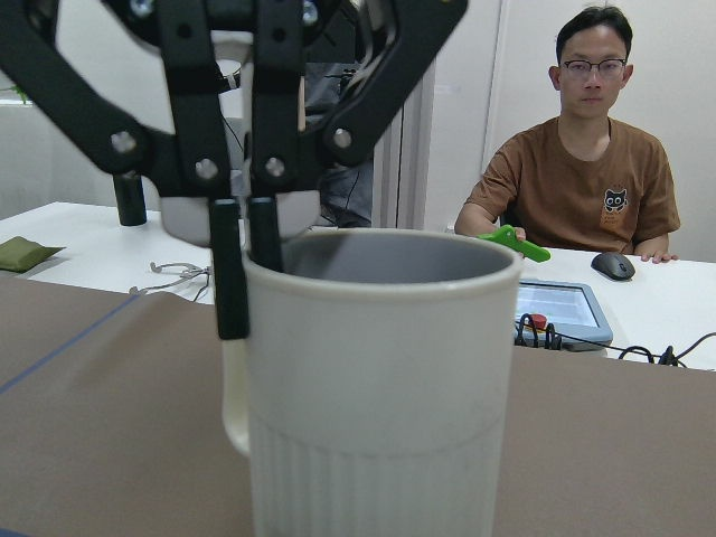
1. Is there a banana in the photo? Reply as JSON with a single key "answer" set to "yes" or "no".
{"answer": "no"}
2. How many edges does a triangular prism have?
Nine
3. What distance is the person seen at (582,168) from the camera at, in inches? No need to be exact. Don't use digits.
Fifty-six inches.
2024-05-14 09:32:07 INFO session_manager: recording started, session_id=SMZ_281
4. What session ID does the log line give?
SMZ_281
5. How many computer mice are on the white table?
One
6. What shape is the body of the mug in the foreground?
Roughly cylindrical
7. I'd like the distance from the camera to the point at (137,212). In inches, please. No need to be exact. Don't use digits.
Fifty-five inches.
